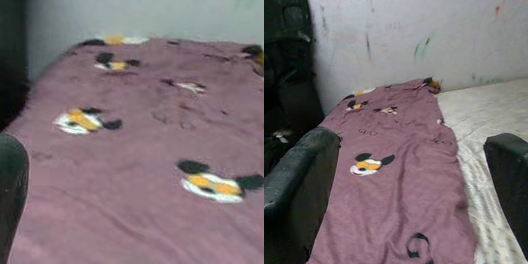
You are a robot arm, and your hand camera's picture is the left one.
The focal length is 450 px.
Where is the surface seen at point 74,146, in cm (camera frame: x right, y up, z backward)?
(-10.0, -2.6, -78.2)

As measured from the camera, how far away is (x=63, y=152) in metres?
0.763

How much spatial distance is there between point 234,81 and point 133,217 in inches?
28.44

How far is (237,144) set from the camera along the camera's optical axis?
81.5 centimetres

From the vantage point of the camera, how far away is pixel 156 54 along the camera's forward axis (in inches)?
50.49

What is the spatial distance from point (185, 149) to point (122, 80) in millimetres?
381

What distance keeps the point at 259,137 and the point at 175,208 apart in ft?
1.063

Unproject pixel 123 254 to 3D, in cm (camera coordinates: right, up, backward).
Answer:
(-0.9, -14.0, -50.7)

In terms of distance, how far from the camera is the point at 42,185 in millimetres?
651

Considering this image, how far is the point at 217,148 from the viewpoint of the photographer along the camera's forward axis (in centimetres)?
79.2

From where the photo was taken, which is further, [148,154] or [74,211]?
[148,154]

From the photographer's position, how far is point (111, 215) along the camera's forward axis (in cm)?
58.3

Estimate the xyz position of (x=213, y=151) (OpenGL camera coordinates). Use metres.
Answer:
(0.145, -0.034, -0.787)

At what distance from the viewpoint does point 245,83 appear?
119.3 cm

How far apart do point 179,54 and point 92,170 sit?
69.7 cm

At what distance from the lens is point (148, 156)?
0.753m

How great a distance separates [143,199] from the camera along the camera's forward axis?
62.6cm

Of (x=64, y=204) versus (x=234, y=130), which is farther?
(x=234, y=130)

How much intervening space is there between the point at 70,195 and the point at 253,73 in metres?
0.836

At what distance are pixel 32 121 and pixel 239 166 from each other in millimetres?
406

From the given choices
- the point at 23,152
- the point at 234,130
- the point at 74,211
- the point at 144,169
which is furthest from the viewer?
the point at 234,130

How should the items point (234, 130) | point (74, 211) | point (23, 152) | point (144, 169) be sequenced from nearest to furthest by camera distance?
point (23, 152) < point (74, 211) < point (144, 169) < point (234, 130)
